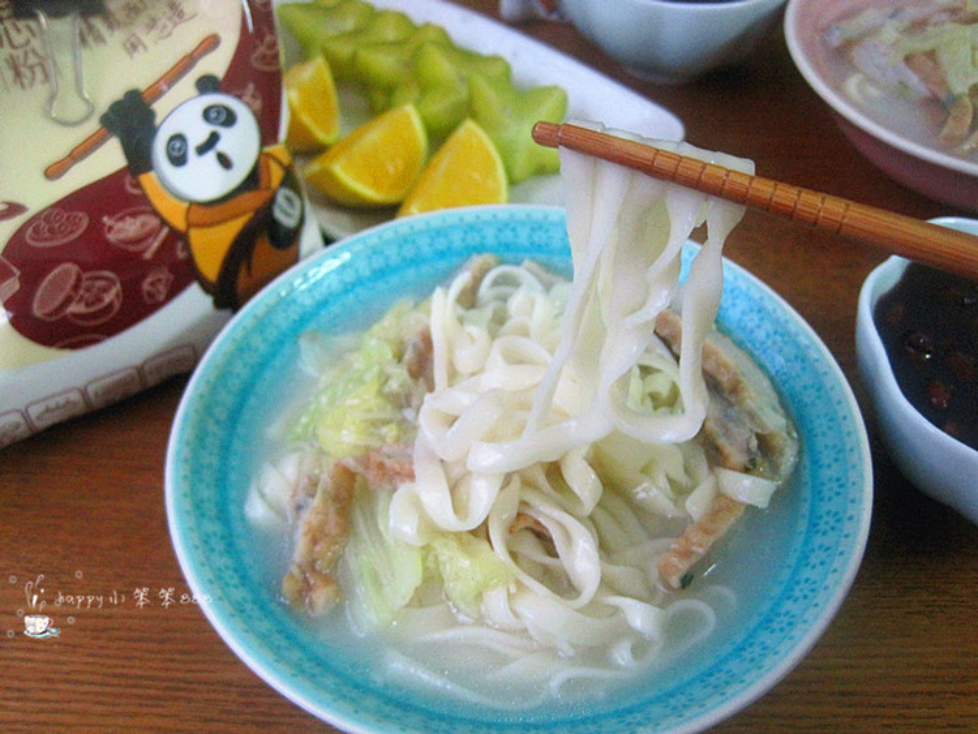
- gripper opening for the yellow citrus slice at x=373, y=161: 3 cm
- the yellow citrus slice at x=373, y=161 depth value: 45 cm
